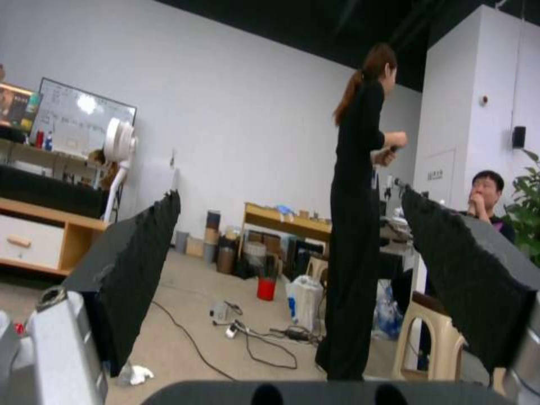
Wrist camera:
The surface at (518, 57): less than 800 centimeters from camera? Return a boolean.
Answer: True
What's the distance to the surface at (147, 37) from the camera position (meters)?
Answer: ~4.889 meters.
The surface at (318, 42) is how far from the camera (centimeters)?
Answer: ~542.1 centimeters.
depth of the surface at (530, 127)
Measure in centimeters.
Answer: ~365.9 centimeters.
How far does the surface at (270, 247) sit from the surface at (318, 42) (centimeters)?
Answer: ~319.7 centimeters.
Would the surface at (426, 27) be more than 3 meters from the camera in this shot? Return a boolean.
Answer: True
